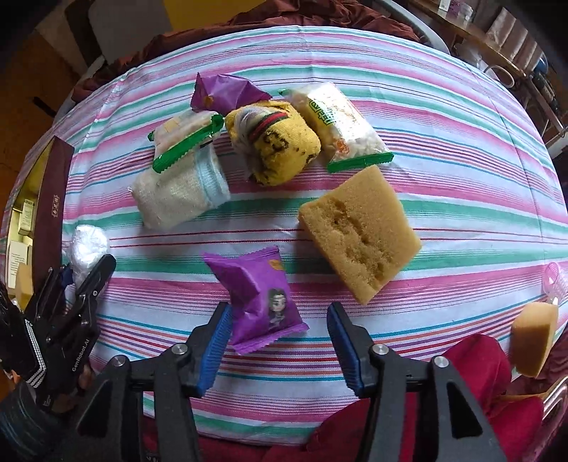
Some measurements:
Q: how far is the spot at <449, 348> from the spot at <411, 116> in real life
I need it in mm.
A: The distance from the spot at <411, 116> to the spot at <449, 348> is 230 mm.
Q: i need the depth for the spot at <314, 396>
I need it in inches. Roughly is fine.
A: From where the picture was taken, the spot at <314, 396> is about 5 in away.
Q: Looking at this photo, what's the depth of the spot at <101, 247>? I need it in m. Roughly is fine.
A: The camera is separated from the spot at <101, 247> by 0.16 m.
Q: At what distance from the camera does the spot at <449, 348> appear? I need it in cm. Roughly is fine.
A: From the viewpoint of this photo, the spot at <449, 348> is 13 cm away.
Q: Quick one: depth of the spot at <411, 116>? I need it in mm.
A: The depth of the spot at <411, 116> is 171 mm.
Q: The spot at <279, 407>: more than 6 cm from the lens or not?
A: yes
